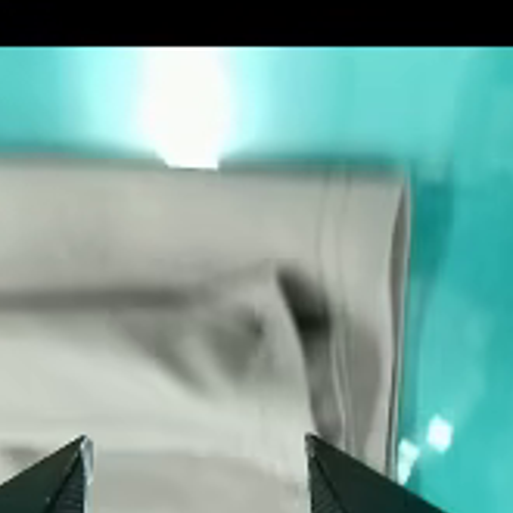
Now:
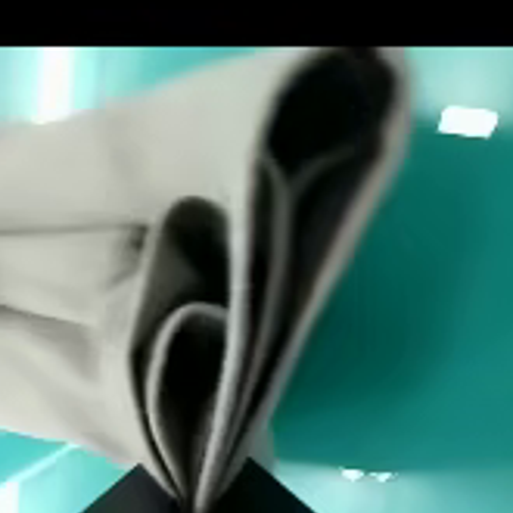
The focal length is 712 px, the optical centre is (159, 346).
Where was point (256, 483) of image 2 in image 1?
on the gripper
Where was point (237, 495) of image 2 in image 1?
on the gripper
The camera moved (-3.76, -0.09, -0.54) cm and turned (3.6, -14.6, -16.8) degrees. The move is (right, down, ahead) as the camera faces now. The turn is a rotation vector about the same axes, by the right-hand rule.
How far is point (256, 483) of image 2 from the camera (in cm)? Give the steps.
Same point in image 1: it moves with the camera, so can't triangulate
Estimated depth ≈ 13.5 cm
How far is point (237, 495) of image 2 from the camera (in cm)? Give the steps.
Same point in image 1: it moves with the camera, so can't triangulate
Estimated depth ≈ 12.9 cm
